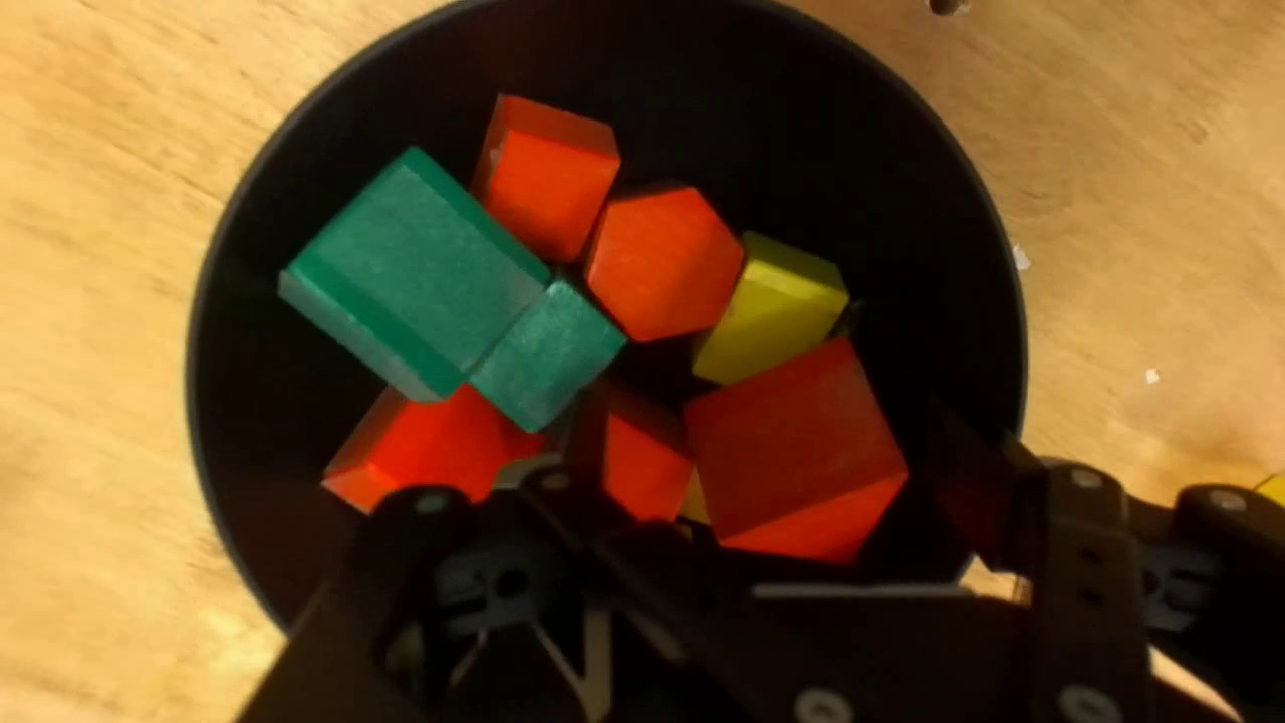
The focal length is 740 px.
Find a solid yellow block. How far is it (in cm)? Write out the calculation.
Location: (787, 304)
Endpoints: (750, 376), (802, 252)
Size in the image = √((802 - 750)² + (376 - 252)²) = 134 px
Actual size ≈ 3.4 cm
Distance from the camera = focal length · actual size / size in the image = 740 · 3.4 / 134 = 18.8 cm
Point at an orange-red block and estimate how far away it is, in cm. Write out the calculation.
Location: (800, 465)
Endpoints: (757, 374), (836, 560)
Size in the image = √((836 - 757)² + (560 - 374)²) = 202 px
Actual size ≈ 4.8 cm
Distance from the camera = focal length · actual size / size in the image = 740 · 4.8 / 202 = 17.6 cm
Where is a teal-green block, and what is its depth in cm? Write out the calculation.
Location: (413, 279)
Endpoints: (340, 212), (488, 349)
Size in the image = √((488 - 340)² + (349 - 212)²) = 202 px
Actual size ≈ 4.1 cm
Distance from the camera = focal length · actual size / size in the image = 740 · 4.1 / 202 = 15.0 cm
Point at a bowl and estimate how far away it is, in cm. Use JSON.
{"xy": [760, 113], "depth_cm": 16.8}
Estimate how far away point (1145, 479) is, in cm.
24.4
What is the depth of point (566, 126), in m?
0.167
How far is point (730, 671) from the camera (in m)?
0.072
